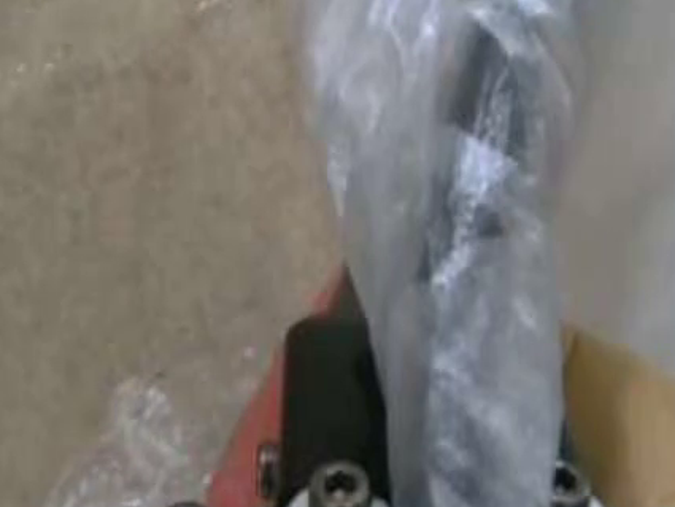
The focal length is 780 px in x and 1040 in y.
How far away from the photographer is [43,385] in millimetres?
391

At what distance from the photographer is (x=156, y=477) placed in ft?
1.291

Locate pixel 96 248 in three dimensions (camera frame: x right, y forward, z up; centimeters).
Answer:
(-13.1, 42.2, 0.2)

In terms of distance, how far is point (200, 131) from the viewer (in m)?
0.466

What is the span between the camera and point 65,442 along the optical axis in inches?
15.16

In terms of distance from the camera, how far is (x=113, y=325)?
0.412 m

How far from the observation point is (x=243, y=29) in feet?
1.640

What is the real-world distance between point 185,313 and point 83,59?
13.3cm

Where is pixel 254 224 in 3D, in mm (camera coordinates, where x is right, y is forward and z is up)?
(-48, 457, 12)

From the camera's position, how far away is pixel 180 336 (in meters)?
0.421

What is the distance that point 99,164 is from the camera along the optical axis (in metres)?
0.439

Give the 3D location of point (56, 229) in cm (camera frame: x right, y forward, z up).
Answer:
(-15.2, 42.0, 1.0)

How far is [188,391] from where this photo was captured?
1.350 ft
